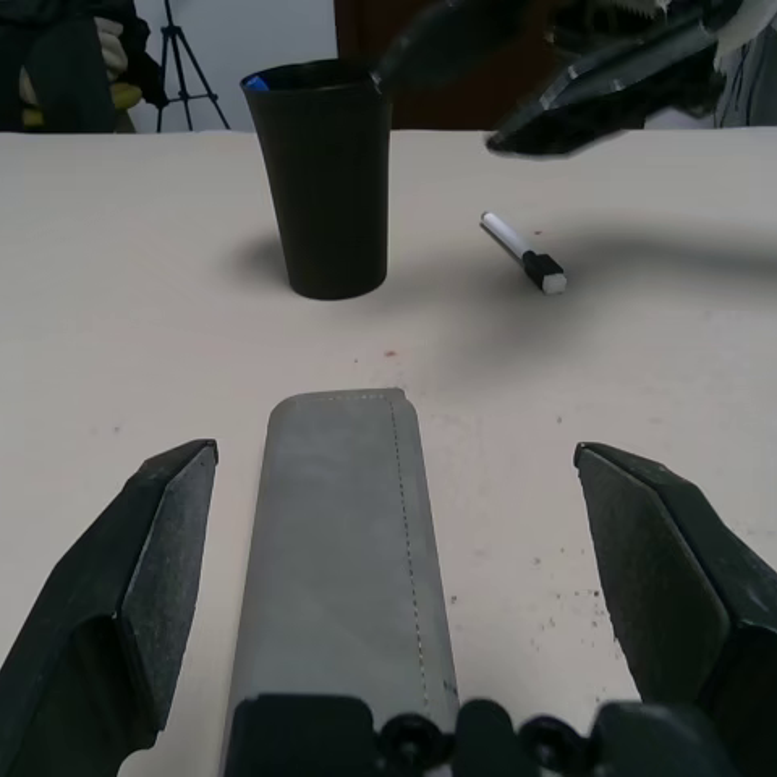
Estimate the physical length of the black cup located at column 322, row 120 from the picture. [centimetres] Tell me briefly. Probably 13.3 cm.
How wide does the hand have to open to take the black cup located at column 322, row 120, in centimetres? Tell me briefly. Around 6.3 cm, I'd say.
depth of the black cup located at column 322, row 120
[centimetres] Tell me briefly. 30.1 cm, roughly.
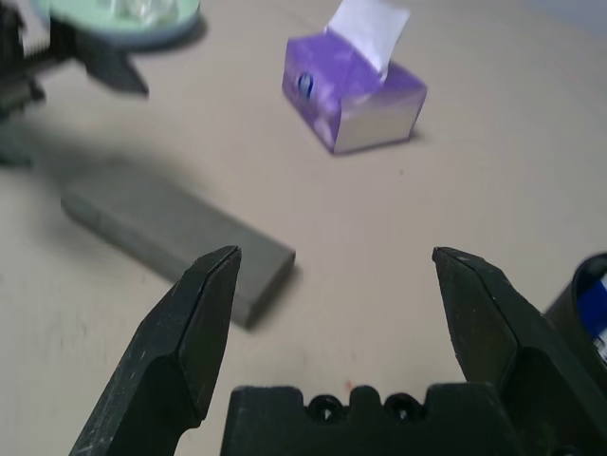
Estimate the physical length of the purple tissue box located at column 355, row 111 from the picture. [centimetres] Tell me briefly. Probably 14.4 cm.
How wide does the hand have to open to take the purple tissue box located at column 355, row 111, in centimetres? Tell me briefly. Around 8.5 cm, I'd say.
depth of the purple tissue box located at column 355, row 111
[centimetres] Tell me briefly. 33.3 cm, roughly.
